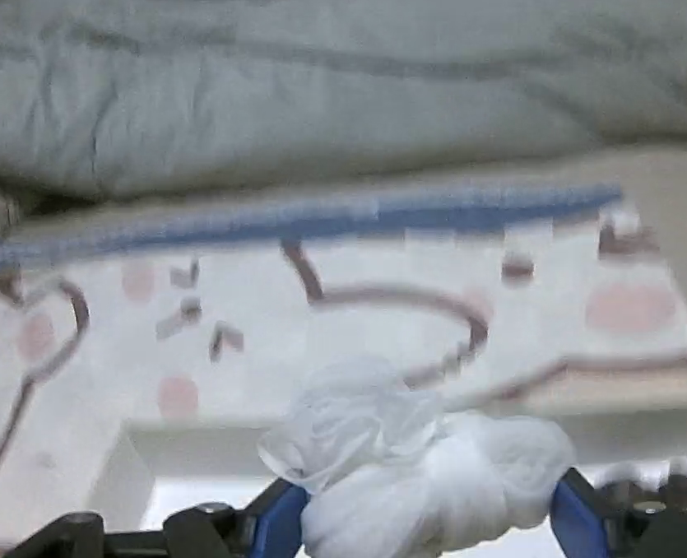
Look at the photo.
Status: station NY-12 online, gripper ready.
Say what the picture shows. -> A gripper with blue and black fingers holds a crumpled white bundle above a white box-like container, with a patterned surface and grey-green fabric behind it.
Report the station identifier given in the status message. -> The station identifier is NY-12.
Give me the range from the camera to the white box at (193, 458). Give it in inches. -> about 12.7 inches
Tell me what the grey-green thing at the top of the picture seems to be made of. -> Wrinkled fabric
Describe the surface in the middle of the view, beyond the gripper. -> It is a white surface printed with brown lines and pink spots, with a blue strip along its far edge.
